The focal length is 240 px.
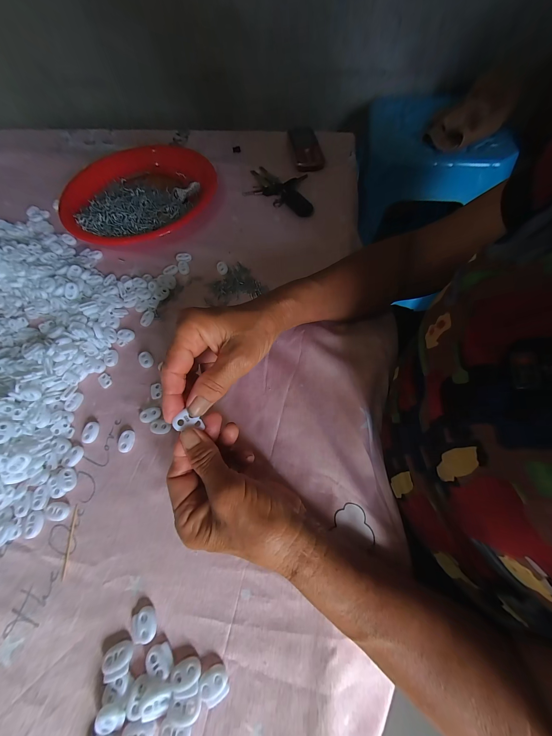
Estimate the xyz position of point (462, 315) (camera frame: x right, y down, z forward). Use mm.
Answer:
(154, -43, 200)

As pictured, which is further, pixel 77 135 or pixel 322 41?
pixel 322 41

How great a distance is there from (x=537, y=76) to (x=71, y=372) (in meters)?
0.974

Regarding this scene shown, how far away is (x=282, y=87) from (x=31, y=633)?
1.173 m

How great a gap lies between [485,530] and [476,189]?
0.648m

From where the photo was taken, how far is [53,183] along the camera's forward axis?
0.463m

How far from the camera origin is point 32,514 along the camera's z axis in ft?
0.762

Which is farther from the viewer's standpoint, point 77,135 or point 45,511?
point 77,135

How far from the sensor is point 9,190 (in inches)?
17.83

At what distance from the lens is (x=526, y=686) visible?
154mm

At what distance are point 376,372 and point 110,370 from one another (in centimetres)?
32.2

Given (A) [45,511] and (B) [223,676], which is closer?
(B) [223,676]

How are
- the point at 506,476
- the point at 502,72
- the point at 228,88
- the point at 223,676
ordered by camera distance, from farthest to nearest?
the point at 228,88 → the point at 502,72 → the point at 223,676 → the point at 506,476

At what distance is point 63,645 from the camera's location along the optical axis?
0.196 m

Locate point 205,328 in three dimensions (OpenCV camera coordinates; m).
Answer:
(-0.056, -0.032, 0.192)

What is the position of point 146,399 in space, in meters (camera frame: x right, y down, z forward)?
(-0.151, 0.037, 0.281)

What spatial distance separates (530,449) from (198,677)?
11.05 inches

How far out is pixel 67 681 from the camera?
0.188 metres

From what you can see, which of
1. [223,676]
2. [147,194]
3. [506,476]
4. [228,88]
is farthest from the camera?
[228,88]

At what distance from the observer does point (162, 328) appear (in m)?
0.319

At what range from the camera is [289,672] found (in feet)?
0.604

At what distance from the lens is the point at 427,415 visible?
21.1cm

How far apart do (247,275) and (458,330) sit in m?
0.264
